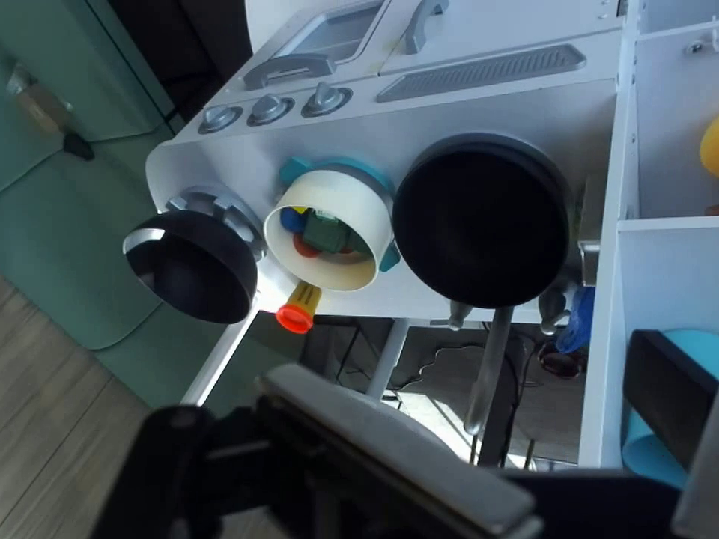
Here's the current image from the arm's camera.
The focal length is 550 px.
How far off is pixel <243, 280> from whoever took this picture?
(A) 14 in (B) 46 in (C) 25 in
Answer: C
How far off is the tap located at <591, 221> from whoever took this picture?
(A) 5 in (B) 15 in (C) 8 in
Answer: B
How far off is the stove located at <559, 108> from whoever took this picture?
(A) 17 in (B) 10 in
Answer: A
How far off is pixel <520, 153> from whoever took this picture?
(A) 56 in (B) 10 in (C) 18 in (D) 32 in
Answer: C
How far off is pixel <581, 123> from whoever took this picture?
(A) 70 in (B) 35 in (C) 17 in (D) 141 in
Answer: C
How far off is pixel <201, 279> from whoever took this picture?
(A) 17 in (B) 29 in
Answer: B
